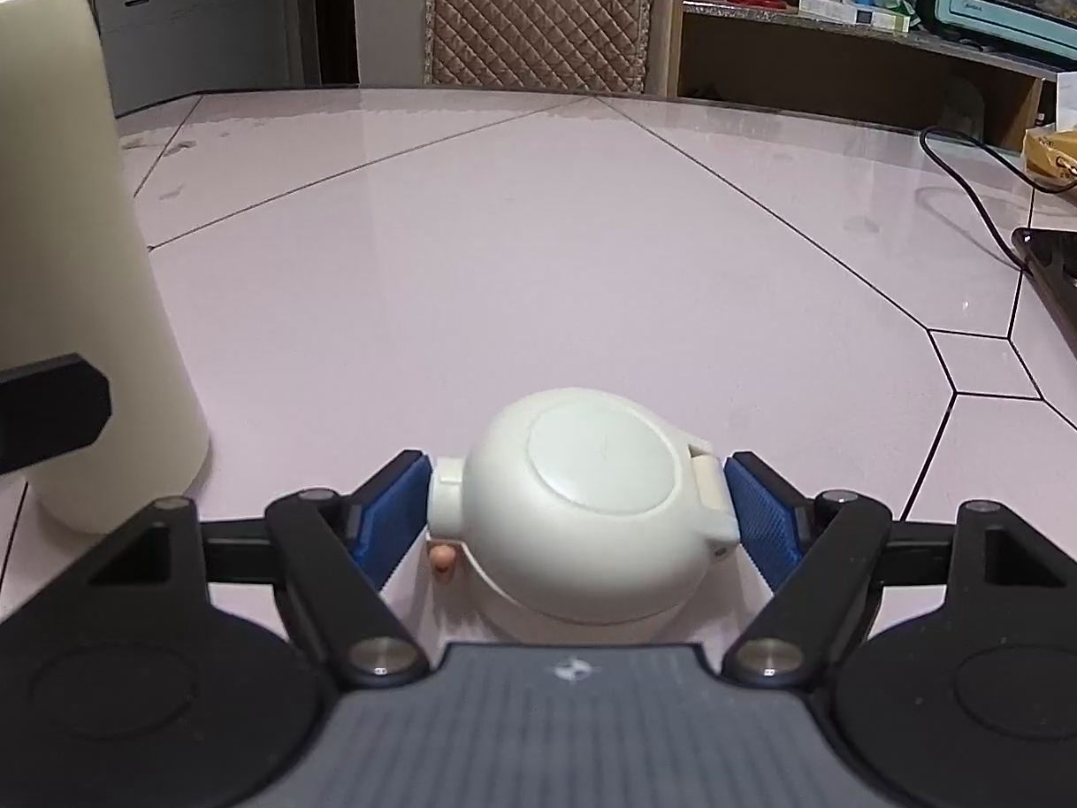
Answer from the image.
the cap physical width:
5.8 centimeters
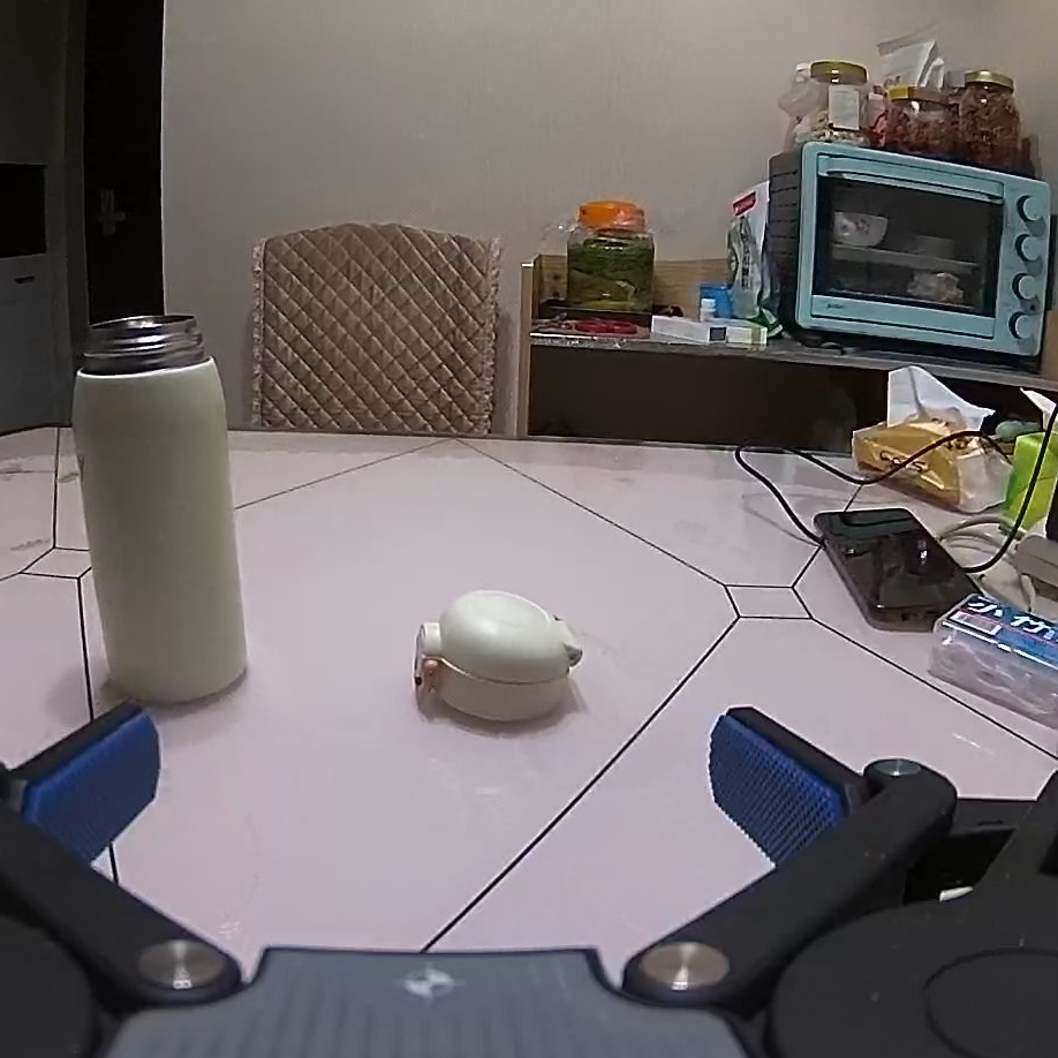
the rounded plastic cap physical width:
6.8 centimeters
